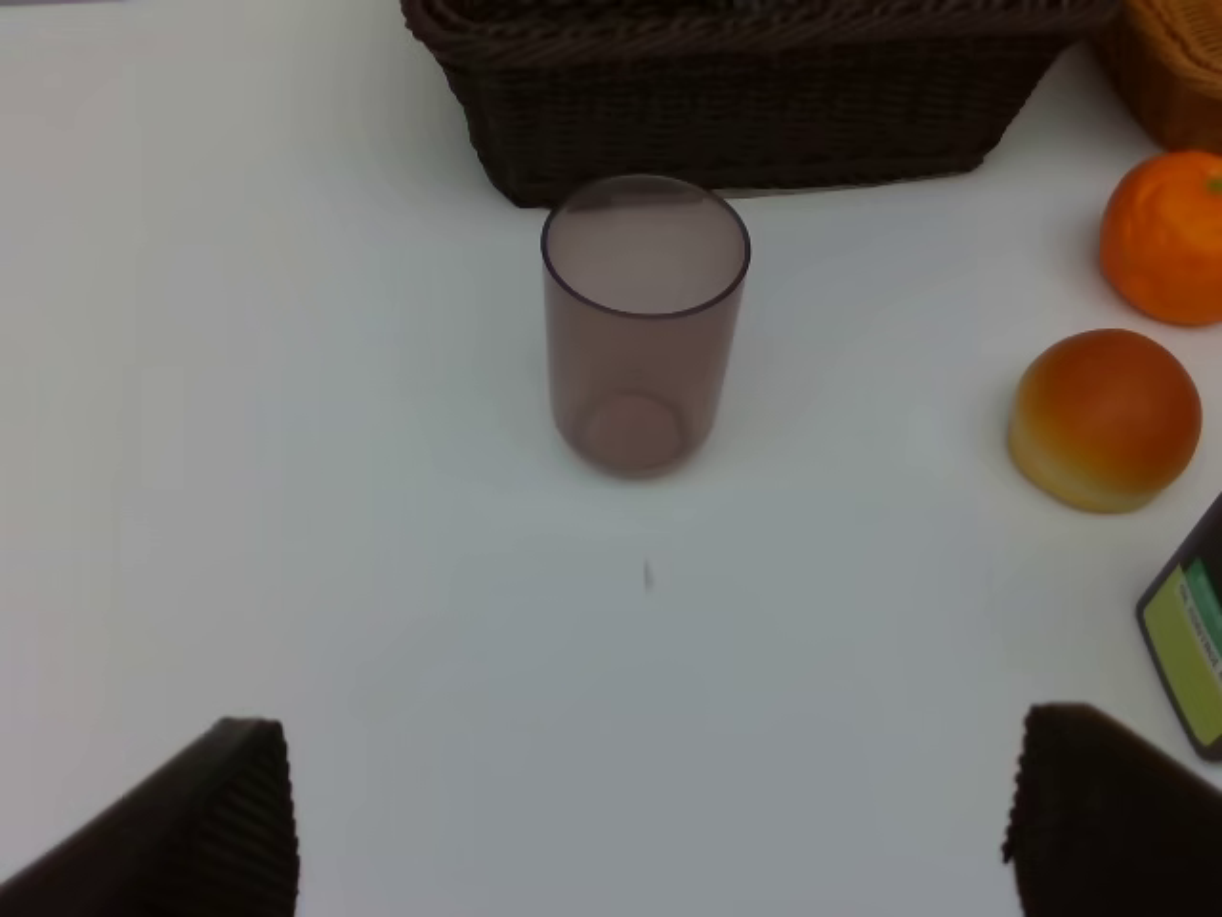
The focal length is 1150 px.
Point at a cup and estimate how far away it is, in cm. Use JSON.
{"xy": [644, 321], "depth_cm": 35.2}
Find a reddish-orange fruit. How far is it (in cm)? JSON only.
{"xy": [1167, 239], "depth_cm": 47.0}
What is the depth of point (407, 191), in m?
0.53
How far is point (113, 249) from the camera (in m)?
0.50
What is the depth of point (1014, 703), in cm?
38.6
